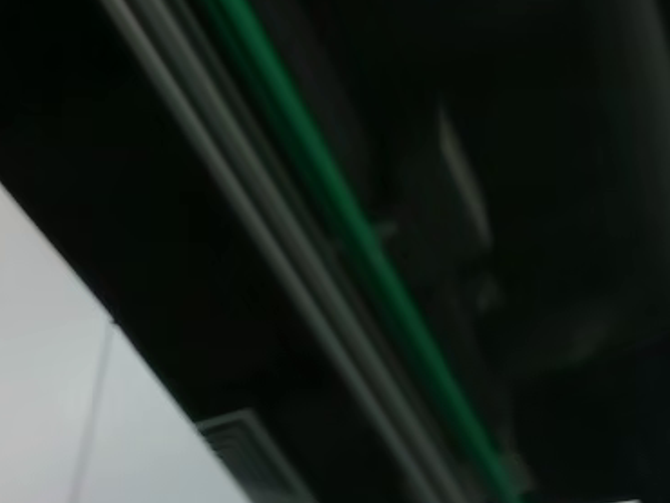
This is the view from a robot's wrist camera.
- Can you tell how far the spot at (201,82) is from the camera, in feet?
= 6.7
- So how far away from us is the spot at (562,71) in this picture, in feet?
= 8.0
- Next, the distance between the spot at (201,82) and the spot at (564,75). (Unit: feet)
= 2.8
- From where this photo was taken, how far away is the spot at (241,17), in feet?
= 6.7
- does the spot at (149,420) sit closer to the lens than the spot at (430,464) does
= Yes
- Depth to the spot at (53,109), please. (Unit: feet)
= 7.1
- depth of the spot at (564,75)
(Unit: feet)
= 8.0
